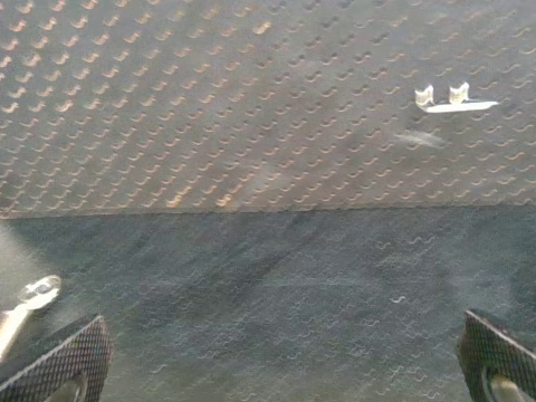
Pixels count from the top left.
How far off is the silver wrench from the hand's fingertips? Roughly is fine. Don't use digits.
Two hundred ninety-five millimetres
